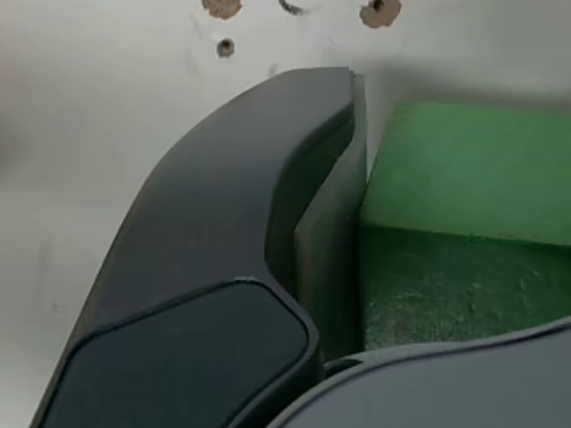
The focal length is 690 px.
<question>ok so the point at (73,287) and the point at (448,32), which one is further away from the camera in this shot</question>
<answer>The point at (73,287).</answer>
<question>If you stretched a string from the point at (73,287) straight to the point at (177,37), how long would it be in centimeters?</question>
<answer>Around 10.0 centimeters.</answer>
<question>The point at (18,169) and the point at (22,127): distance in centimeters?</question>
<answer>Around 1.5 centimeters.</answer>
<question>the depth at the point at (434,36) in centimeters?</question>
<answer>Around 17.1 centimeters.</answer>
